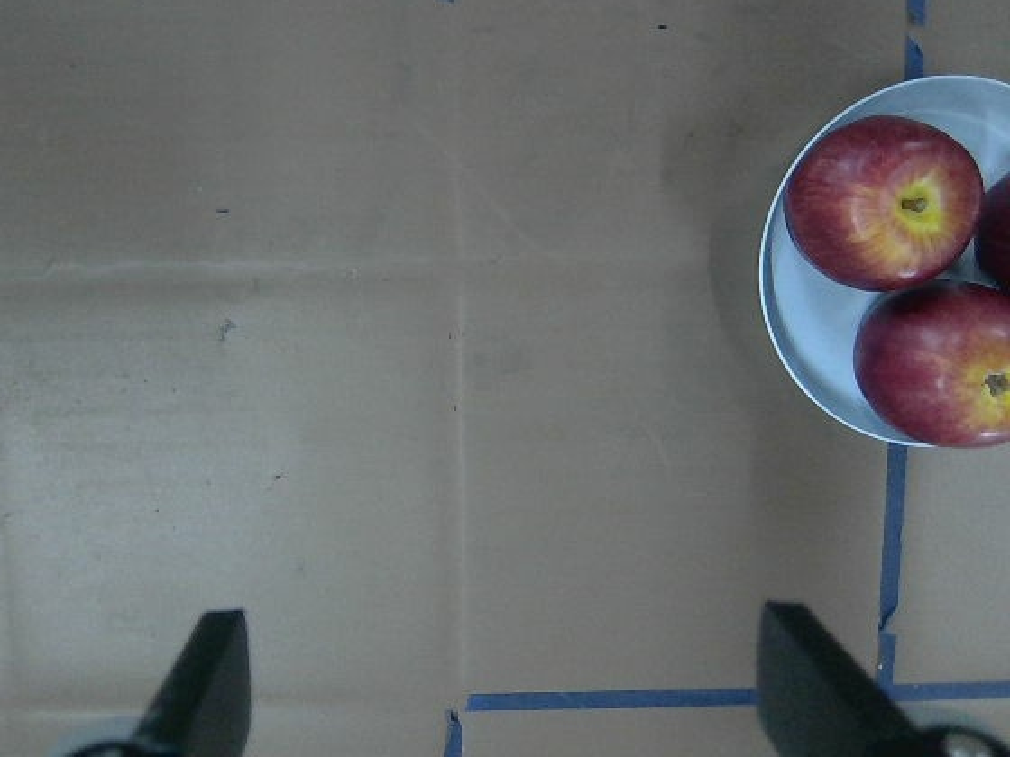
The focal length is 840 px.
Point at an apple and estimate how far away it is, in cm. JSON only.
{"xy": [884, 197], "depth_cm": 35.6}
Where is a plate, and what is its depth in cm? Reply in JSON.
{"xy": [812, 310], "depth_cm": 42.2}
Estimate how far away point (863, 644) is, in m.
0.455
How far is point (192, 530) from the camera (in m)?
0.446
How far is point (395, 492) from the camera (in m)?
0.444
